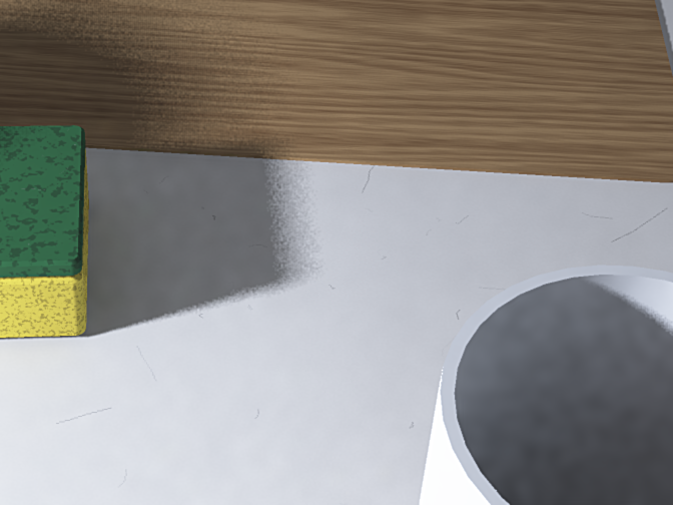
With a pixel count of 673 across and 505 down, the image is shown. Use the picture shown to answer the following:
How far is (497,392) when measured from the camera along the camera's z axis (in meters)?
0.356

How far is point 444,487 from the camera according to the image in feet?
1.019

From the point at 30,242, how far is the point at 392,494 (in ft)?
0.398

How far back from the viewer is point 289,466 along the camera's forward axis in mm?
414

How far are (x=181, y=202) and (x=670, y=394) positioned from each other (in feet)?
0.609

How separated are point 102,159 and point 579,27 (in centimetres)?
18.9

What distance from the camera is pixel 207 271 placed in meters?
0.466

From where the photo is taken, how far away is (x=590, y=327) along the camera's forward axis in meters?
0.353

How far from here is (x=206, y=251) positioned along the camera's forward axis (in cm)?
47.2

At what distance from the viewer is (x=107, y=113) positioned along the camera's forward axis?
51.6cm

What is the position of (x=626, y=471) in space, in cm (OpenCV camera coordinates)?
(7.3, 5.5, 38.5)

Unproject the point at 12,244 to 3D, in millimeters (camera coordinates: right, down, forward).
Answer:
(-90, -2, 424)

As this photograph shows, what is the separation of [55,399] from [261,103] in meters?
0.145

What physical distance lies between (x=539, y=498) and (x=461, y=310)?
0.266 feet

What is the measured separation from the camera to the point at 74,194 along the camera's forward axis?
0.441 metres

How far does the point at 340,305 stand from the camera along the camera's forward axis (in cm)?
45.9

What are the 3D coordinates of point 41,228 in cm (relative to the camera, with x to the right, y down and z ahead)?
(-8.3, -0.7, 42.9)
